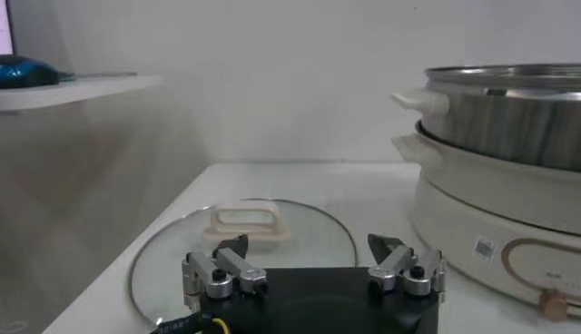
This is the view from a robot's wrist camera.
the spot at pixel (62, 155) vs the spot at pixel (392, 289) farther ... the spot at pixel (62, 155)
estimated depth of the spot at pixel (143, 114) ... 0.696 meters
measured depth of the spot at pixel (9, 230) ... 0.829 meters
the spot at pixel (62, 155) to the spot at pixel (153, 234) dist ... 0.510 meters
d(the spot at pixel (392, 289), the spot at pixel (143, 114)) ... 0.701 meters
